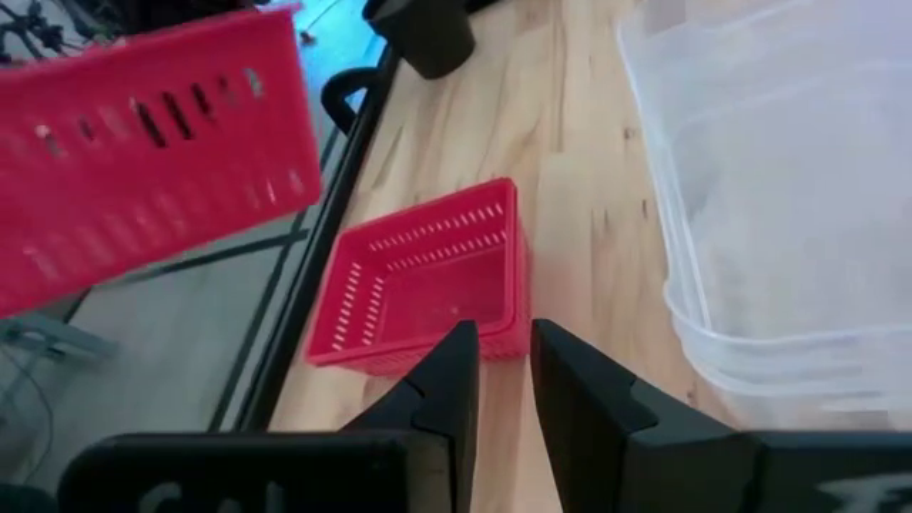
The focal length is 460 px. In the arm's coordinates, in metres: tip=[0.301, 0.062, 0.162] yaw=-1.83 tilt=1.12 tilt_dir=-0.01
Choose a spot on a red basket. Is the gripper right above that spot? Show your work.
Red basket: at (160, 144)
Where the gripper would land: (646, 502)
Offset right in the picture ~ -0.062 m
Offset up in the picture ~ 0.040 m
Picture right, in the arm's axes = (cos(yaw), sin(yaw)) = (cos(-1.83), sin(-1.83)) = (-0.256, -0.967)
Picture up, in the arm's axes = (-sin(yaw), cos(yaw)) = (0.967, -0.256)
Move = offset right * picture right + offset up * picture up = -0.062 * (-0.256, -0.967) + 0.040 * (0.967, -0.256) = (0.055, 0.050) m
Goal = tip + move = (0.301, 0.062) + (0.055, 0.050) = (0.356, 0.112) m
Length of the move = sqrt(0.055**2 + 0.050**2) = 0.074 m
Lined up (within 0.02 m)? 0.074 >= 0.02, so no
